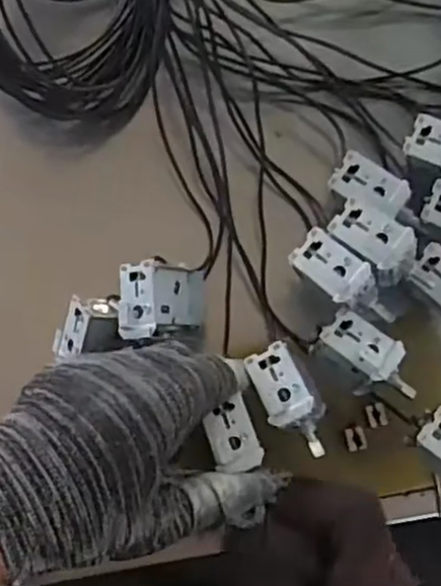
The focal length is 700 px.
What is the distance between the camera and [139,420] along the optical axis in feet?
0.92

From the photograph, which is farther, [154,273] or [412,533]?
[412,533]

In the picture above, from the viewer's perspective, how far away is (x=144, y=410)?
0.28 metres

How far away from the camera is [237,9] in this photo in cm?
42.4

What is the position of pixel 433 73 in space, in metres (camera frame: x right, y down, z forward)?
(0.135, -0.139, 0.456)

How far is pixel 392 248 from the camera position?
337mm

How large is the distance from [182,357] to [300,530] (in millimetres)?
99

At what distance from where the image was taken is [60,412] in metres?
0.29

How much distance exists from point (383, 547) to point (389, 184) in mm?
179

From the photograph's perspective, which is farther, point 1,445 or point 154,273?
point 154,273

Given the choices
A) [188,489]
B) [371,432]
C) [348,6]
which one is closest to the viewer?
[188,489]

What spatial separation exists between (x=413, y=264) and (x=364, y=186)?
5.0cm

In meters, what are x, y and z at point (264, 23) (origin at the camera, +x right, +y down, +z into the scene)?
(0.026, -0.161, 0.430)

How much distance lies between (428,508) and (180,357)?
18.1 cm

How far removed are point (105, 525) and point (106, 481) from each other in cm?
1.9

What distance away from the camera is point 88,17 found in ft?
1.55

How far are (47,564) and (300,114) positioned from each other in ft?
0.99

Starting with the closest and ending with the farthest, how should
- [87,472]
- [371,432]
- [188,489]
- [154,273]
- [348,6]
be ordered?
[87,472], [188,489], [154,273], [371,432], [348,6]

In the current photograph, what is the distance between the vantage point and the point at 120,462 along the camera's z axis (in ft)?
0.92

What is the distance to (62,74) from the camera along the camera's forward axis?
16.03 inches

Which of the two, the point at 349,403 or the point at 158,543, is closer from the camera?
the point at 158,543

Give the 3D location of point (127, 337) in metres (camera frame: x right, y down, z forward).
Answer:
(-0.047, 0.023, 0.351)

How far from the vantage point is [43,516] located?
10.62 inches
